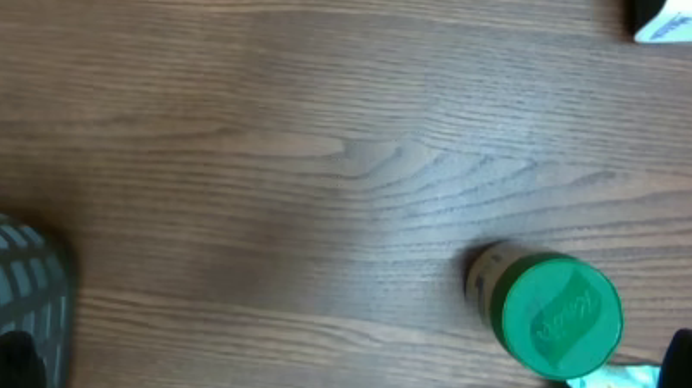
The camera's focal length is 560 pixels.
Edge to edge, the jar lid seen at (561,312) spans 6.5cm.
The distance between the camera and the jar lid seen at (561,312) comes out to 29.7cm.
